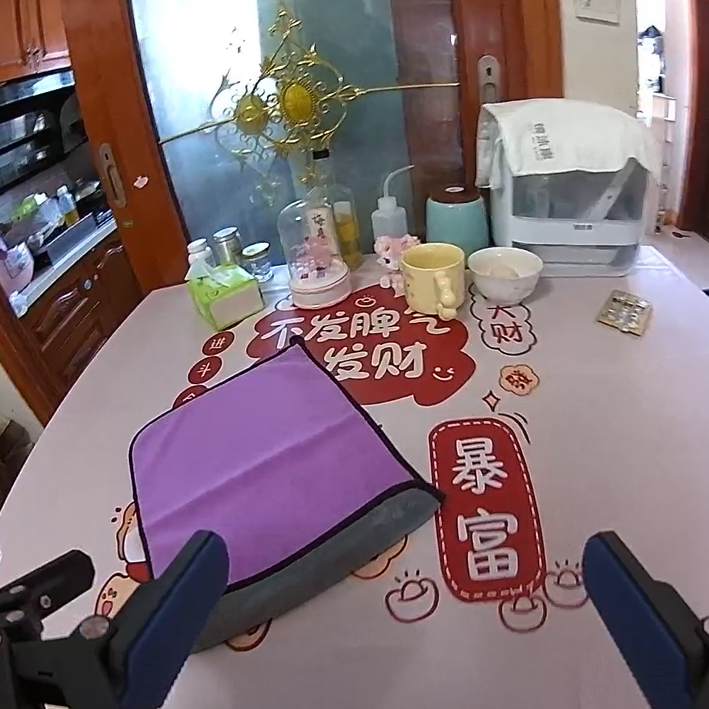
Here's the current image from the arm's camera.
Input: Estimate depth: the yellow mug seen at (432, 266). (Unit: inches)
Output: 25.2 inches
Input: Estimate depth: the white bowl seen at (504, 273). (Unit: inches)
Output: 24.9 inches
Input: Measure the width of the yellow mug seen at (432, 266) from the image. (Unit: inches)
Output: 3.4 inches
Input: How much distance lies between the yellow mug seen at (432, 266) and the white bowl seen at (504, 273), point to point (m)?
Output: 0.110 metres
